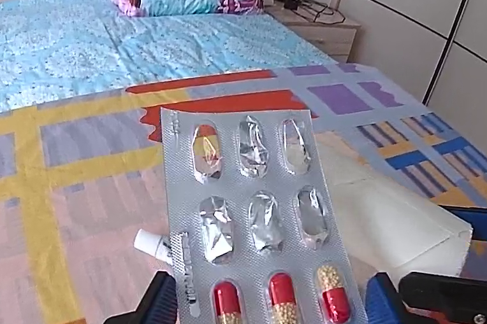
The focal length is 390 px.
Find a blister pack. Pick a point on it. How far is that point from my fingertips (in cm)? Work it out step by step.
Where the fingertips would meet: pixel (270, 285), depth ≈ 13.1 cm
Blister pack: pixel (266, 283), depth ≈ 11.9 cm
Forward = object depth − fingertip depth = 11.9 − 13.1 = -1.2 cm
Right of the fingertips ≈ -0.1 cm
Down from the fingertips ≈ -0.4 cm
Straight-line distance = √(forward² + right² + down²) = √((-1.2)² + (-0.1)² + (-0.4)²) = 1.3 cm
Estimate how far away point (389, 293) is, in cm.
10.4
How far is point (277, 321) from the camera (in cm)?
11.2
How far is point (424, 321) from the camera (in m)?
0.090
